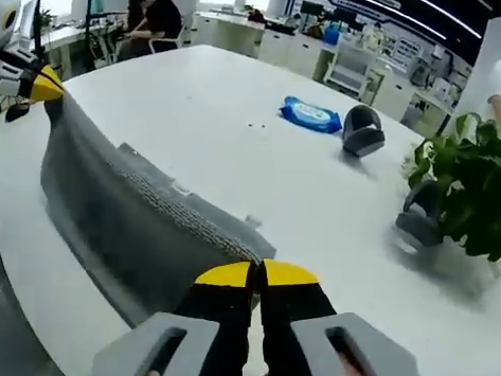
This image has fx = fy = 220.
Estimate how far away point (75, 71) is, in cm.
203.5
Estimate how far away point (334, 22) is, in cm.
463.5
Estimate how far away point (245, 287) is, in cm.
8.1
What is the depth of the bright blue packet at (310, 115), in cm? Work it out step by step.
Physical size ~ 17.5 cm
Edges: (282, 105), (341, 127)
Size in pixels = sqrt((341 - 282)**2 + (127 - 105)**2) = 63 px
Distance = focal length * physical size / size in pixels = 220 * 17.5 / 63 = 61.1 cm
